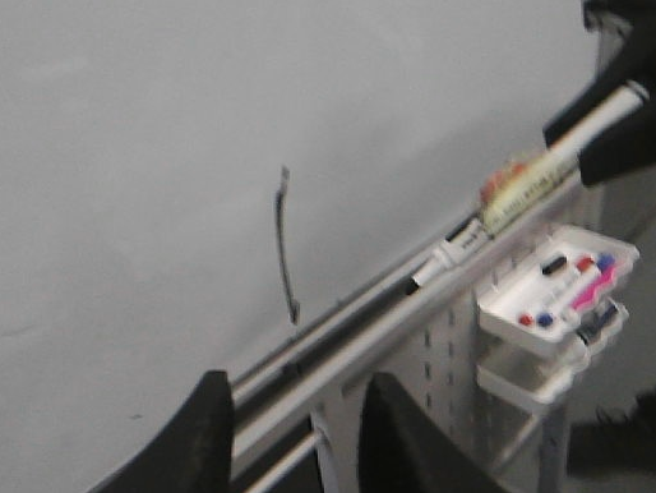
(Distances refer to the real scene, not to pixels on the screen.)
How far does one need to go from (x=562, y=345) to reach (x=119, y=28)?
513mm

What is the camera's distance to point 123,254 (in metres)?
0.313

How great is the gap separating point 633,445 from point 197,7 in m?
1.310

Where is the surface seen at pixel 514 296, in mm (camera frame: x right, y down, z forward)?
(198, 53, 681)

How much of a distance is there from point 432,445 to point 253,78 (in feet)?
0.949

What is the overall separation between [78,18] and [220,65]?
79 millimetres

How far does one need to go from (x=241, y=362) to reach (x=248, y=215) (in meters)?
0.098

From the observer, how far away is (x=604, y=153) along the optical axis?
267 millimetres

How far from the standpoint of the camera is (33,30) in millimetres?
254

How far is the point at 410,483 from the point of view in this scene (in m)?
0.080

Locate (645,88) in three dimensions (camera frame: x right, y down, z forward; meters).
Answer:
(0.132, -0.066, 0.271)

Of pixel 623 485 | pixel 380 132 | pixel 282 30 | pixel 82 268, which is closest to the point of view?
pixel 82 268

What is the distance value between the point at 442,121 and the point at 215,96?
22.1 cm

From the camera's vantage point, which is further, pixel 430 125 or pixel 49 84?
pixel 430 125

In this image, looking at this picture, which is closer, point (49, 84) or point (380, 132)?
point (49, 84)

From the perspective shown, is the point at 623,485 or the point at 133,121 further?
the point at 623,485

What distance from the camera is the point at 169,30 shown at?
300 millimetres

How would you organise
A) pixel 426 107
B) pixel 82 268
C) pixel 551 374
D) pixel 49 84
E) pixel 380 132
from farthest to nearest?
pixel 551 374 > pixel 426 107 > pixel 380 132 > pixel 82 268 > pixel 49 84

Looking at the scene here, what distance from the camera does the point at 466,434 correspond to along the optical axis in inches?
28.88

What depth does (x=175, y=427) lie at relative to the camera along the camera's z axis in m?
0.089

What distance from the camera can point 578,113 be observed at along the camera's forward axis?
0.909 ft

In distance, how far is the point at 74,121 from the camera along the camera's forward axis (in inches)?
10.91

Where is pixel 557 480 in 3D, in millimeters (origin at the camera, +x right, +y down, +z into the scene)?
(366, 375, 1041)
